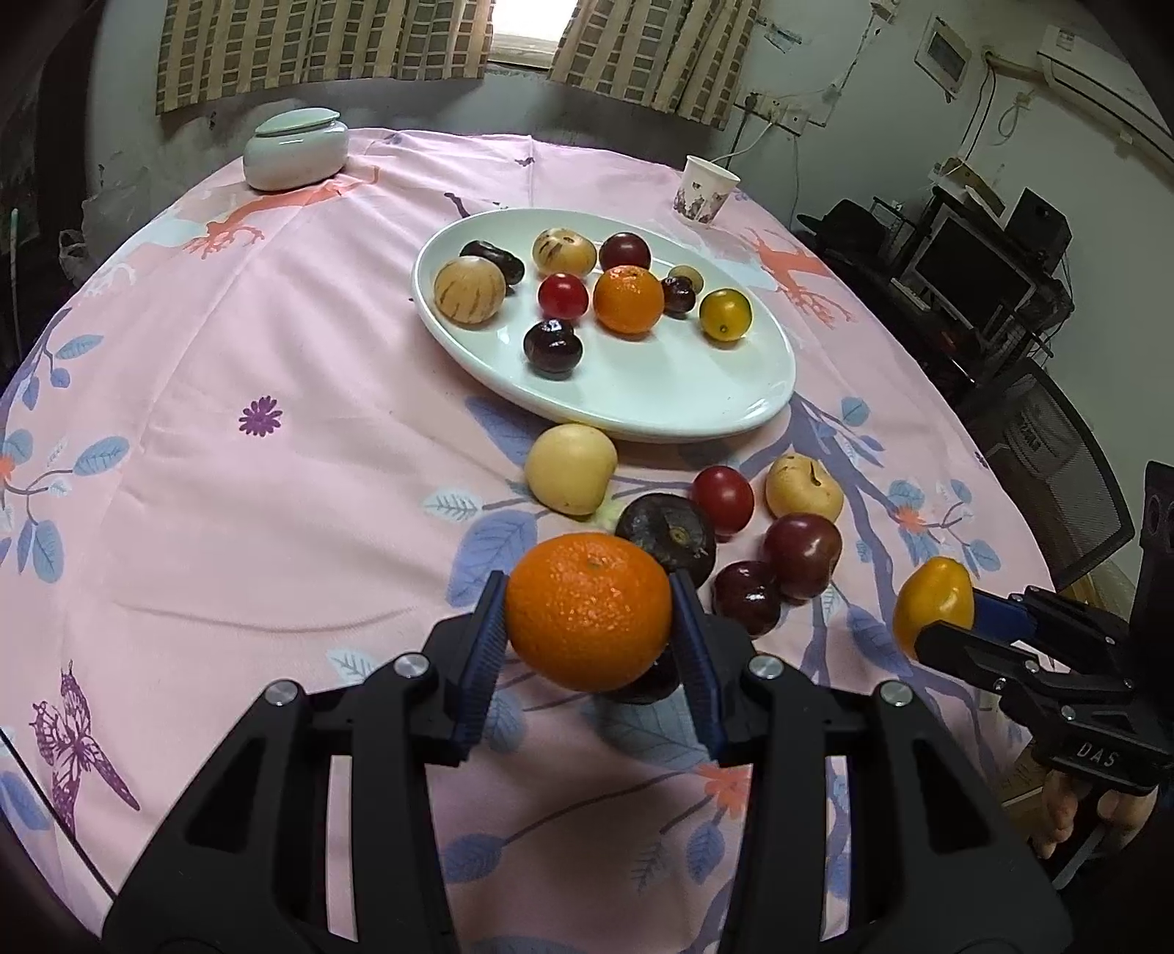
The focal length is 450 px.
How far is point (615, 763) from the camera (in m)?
0.132
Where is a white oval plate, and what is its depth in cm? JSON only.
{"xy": [660, 397], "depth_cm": 25.8}
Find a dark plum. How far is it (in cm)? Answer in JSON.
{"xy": [667, 533], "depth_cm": 17.7}
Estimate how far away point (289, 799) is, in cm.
4.3
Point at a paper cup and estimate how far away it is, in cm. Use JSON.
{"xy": [704, 191], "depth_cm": 46.3}
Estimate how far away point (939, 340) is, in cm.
82.3
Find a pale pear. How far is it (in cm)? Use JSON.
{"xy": [571, 468], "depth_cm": 18.1}
